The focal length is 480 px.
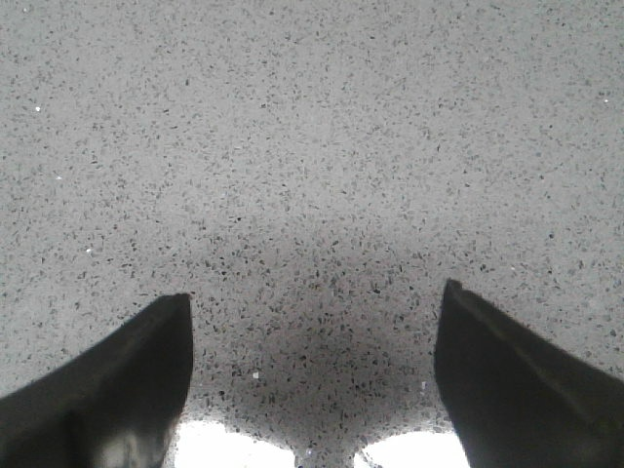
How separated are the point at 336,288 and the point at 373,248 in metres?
0.029

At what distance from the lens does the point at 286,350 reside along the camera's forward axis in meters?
0.240

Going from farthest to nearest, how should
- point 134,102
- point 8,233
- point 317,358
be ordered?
point 134,102 > point 8,233 > point 317,358

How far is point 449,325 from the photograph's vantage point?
107 mm

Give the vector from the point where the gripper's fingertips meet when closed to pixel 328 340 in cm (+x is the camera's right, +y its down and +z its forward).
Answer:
(0.8, 3.0, 12.5)

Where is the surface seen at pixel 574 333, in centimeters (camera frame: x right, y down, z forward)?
(13.0, 5.9, 24.1)

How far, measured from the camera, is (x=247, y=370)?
23.8cm

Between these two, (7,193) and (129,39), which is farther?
(129,39)

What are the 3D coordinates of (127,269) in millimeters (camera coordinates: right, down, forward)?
(-97, 29, 254)

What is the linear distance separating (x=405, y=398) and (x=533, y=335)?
0.159 metres

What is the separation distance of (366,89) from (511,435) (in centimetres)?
23.2

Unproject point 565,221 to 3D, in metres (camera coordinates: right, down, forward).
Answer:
(0.135, 0.004, 0.258)

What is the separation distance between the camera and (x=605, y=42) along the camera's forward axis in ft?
0.955

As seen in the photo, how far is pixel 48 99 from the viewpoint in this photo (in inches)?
11.20

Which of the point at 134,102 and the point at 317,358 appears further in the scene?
the point at 134,102

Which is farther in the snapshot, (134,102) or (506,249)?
(134,102)

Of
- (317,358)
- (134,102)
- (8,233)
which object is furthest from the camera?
(134,102)

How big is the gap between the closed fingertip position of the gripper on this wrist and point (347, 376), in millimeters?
130

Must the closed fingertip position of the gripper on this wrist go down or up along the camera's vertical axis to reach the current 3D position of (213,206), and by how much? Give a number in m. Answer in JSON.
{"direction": "up", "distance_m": 0.037}

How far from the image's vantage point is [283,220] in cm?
26.1

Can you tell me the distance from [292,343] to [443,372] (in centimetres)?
13.7

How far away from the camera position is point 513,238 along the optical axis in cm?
25.6

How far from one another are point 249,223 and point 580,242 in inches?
6.91

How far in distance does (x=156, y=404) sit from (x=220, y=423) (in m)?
0.151

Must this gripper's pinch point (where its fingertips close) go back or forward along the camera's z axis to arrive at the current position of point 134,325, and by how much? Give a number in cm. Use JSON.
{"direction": "back", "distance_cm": 2.2}

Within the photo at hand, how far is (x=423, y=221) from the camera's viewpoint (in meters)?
0.259

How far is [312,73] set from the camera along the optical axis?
28.8 centimetres
